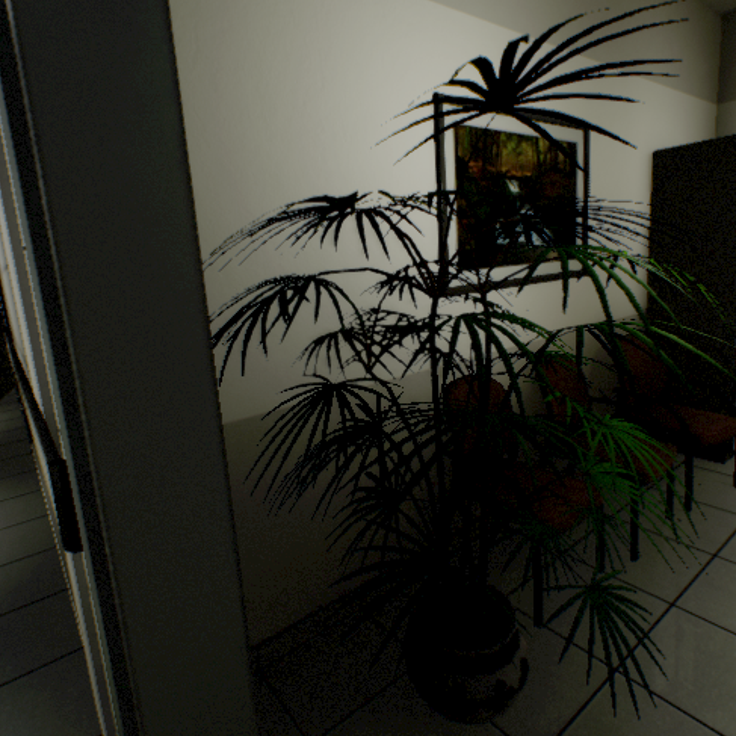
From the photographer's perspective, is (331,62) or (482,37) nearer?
(331,62)

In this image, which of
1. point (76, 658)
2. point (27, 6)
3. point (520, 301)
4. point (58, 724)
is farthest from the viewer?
point (520, 301)

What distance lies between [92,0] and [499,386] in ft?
7.39

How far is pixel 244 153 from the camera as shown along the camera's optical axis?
63.4 inches

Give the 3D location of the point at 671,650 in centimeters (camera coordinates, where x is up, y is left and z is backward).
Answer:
(-107, -115, -190)

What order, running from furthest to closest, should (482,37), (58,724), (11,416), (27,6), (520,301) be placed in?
(11,416) → (520,301) → (482,37) → (58,724) → (27,6)

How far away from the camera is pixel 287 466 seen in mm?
1897

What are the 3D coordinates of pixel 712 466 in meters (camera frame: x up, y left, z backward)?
(-0.65, -2.33, -3.33)

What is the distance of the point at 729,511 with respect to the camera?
2785 millimetres

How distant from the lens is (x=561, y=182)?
9.04 ft

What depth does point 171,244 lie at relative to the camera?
76 centimetres

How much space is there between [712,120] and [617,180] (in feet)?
5.63

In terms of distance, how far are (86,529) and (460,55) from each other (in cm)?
234

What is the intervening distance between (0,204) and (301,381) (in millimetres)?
1063

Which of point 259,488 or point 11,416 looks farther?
point 11,416

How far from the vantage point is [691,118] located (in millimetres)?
3739

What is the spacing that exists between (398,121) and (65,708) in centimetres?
260

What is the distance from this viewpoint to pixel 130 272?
0.73 m

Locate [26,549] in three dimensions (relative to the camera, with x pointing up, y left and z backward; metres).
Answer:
(-1.05, 2.00, -2.87)

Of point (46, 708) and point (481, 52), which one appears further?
point (481, 52)

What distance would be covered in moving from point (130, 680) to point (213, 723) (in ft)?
0.61

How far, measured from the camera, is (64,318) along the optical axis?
28.7 inches

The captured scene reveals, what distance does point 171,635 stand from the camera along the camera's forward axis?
859 mm
